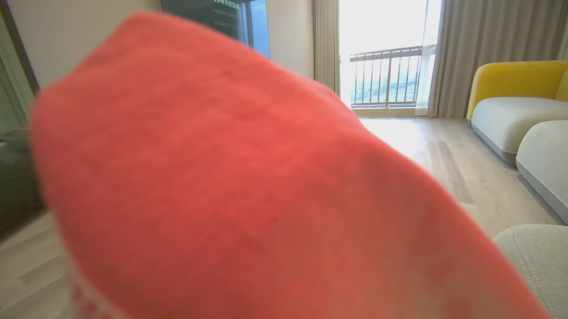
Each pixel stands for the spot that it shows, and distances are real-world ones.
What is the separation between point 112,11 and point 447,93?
3485 millimetres

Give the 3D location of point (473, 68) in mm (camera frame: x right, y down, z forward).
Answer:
(2314, -1112, 2661)

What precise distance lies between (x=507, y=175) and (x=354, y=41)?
274.9 centimetres

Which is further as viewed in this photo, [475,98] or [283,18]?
[283,18]

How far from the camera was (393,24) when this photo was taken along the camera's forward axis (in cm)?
302.2

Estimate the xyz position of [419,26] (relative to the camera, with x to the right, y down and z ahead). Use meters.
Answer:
(1.800, -1.766, 2.908)

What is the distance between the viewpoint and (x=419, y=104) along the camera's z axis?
307.9 cm

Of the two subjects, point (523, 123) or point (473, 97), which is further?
point (473, 97)

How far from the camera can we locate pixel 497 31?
2.458 m

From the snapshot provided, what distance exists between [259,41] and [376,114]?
2.069 metres

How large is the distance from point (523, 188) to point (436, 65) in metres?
2.250

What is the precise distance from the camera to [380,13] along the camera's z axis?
304.5 centimetres

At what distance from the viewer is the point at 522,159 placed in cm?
117.9

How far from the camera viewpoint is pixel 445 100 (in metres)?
2.884

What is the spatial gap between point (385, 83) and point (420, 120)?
2.632 ft

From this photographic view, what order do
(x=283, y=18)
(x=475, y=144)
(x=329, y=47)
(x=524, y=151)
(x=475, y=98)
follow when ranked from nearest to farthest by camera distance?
(x=524, y=151), (x=475, y=144), (x=475, y=98), (x=283, y=18), (x=329, y=47)

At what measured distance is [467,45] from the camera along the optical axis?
8.603 feet

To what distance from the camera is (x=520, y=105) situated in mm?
1475

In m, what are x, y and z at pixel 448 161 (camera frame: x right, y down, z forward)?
(1.148, 0.016, 1.547)

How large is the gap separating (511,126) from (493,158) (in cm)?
30.4

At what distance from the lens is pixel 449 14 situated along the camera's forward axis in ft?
8.558

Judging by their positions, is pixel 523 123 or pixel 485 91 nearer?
pixel 523 123

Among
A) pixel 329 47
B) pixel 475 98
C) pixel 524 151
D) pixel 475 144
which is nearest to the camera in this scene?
pixel 524 151
